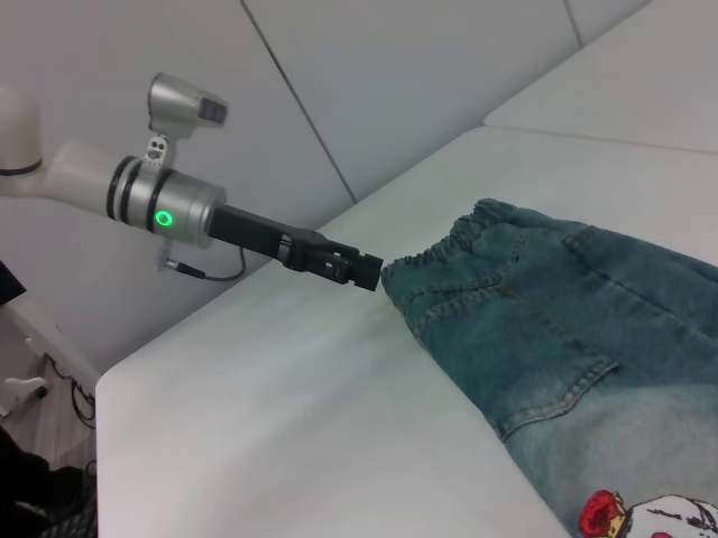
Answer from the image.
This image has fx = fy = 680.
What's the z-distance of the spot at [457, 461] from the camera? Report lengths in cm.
about 42.0 centimetres
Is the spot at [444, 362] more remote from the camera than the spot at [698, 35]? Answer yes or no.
no
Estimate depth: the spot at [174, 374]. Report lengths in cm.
about 73.9 centimetres
